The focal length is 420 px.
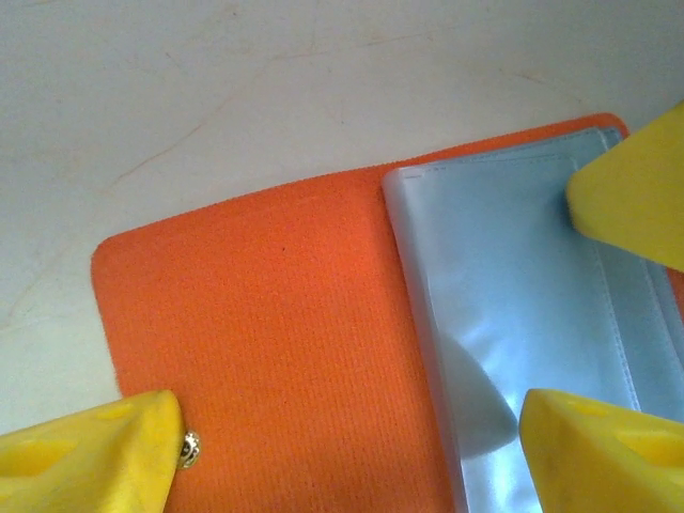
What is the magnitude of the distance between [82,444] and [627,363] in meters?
0.127

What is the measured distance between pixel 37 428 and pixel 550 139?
136mm

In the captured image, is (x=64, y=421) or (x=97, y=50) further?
(x=97, y=50)

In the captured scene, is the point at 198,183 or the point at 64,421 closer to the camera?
the point at 64,421

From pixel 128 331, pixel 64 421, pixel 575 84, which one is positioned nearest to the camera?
pixel 64 421

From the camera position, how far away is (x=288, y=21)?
0.366ft

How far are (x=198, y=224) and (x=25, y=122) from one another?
0.157 ft

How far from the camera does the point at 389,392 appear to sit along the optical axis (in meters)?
0.104

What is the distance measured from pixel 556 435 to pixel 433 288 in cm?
4.1

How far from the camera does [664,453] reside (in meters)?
0.070

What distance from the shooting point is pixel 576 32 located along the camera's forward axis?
4.88 inches

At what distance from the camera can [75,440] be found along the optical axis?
7.1cm

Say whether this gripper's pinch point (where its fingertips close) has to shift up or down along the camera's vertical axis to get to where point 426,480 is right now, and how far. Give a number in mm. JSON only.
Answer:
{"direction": "down", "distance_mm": 20}

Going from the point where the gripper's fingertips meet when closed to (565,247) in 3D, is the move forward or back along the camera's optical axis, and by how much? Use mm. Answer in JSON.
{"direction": "forward", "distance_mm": 18}

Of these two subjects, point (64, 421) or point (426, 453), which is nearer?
point (64, 421)

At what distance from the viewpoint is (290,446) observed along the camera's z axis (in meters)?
0.099

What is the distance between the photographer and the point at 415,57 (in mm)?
116

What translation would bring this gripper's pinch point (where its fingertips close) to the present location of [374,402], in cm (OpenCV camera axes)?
(0.6, 0.1, 1.0)

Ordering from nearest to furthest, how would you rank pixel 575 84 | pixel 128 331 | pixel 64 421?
pixel 64 421, pixel 128 331, pixel 575 84

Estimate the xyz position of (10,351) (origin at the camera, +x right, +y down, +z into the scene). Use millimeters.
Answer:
(-75, 22, 94)

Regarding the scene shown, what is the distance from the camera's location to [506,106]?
118 mm

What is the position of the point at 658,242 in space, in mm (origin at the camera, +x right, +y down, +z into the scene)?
(62, -3, 81)

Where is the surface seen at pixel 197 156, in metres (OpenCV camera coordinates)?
(-0.036, -0.025, 0.105)

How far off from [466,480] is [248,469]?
0.053 m

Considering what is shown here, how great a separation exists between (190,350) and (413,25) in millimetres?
104

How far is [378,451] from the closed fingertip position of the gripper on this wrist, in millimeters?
16

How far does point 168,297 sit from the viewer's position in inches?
3.91
